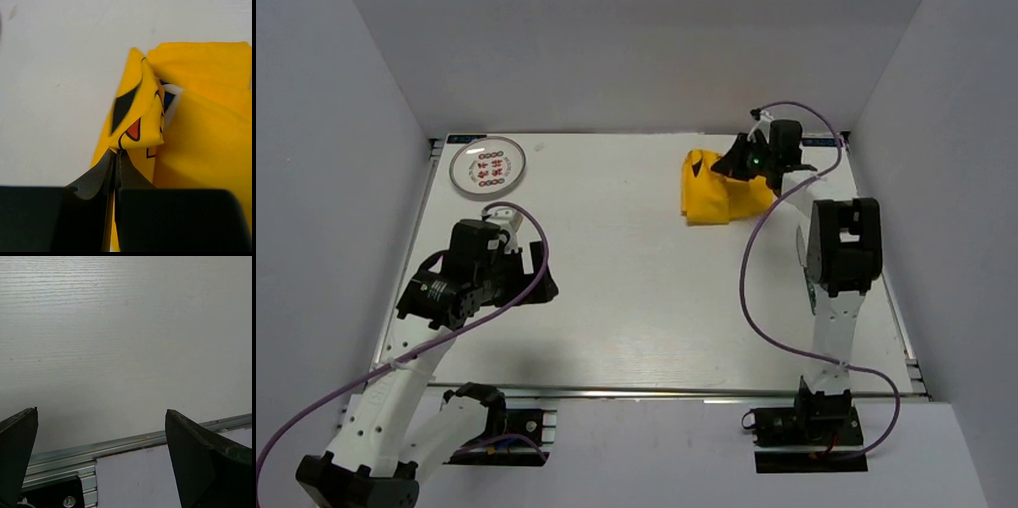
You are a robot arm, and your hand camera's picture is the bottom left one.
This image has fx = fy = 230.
Query: Tell me the sideways offset of the metal rail seen at <148, 442> relative to the end effector.
[a] 2.8 inches to the right
[b] 2.8 inches to the left
Result: a
Query: how far forward must the claw go to be level with the metal rail seen at <148, 442>
[a] 3.7 inches
[b] 7.4 inches
Result: a
